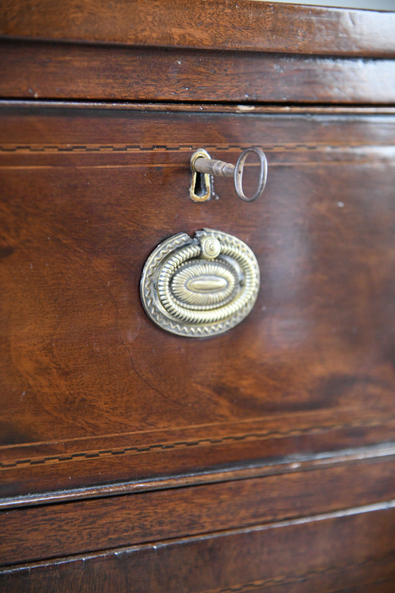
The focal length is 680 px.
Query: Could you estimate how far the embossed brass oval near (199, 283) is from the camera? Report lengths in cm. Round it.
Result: 34 cm
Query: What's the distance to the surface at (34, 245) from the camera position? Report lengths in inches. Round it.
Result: 13 in
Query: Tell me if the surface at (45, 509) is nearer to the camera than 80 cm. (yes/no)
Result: yes
